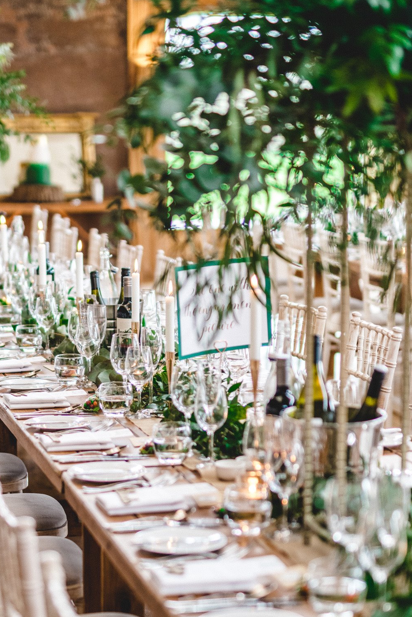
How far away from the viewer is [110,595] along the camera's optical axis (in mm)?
3104

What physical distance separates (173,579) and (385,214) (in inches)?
35.1

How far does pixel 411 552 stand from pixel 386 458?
0.94m

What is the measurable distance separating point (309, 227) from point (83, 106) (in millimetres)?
10758

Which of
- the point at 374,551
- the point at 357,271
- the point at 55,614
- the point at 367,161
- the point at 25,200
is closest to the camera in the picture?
the point at 55,614

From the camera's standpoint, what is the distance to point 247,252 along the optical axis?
2.28 m

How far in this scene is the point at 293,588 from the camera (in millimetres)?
2186

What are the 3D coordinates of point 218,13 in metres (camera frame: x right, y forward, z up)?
(0.02, 2.09, 0.48)

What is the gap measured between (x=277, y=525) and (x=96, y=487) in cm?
50

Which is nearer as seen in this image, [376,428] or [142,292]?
[376,428]

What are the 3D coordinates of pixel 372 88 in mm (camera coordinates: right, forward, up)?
(248, 1908, 328)

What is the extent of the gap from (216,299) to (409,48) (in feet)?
1.78

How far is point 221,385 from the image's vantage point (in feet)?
9.57

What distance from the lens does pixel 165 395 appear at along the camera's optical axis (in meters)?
3.65

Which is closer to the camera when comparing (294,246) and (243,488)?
(243,488)

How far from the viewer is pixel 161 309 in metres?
4.69

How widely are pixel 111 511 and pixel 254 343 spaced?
2.04ft

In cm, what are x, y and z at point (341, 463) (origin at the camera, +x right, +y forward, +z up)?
(27, 244, -30)

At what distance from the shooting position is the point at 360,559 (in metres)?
2.11

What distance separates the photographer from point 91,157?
11942 millimetres

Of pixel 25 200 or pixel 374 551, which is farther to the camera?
pixel 25 200

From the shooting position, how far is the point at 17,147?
41.3 ft

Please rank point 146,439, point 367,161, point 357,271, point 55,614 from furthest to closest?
point 357,271 → point 146,439 → point 367,161 → point 55,614
